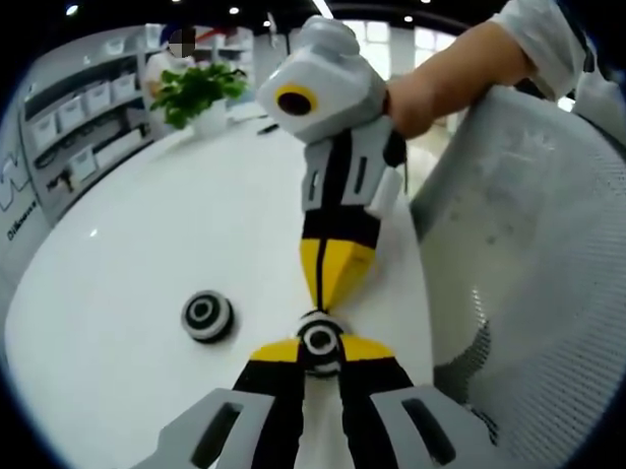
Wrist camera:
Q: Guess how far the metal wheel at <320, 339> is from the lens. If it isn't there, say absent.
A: 0.125m
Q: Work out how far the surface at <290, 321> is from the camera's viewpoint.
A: 0.151m
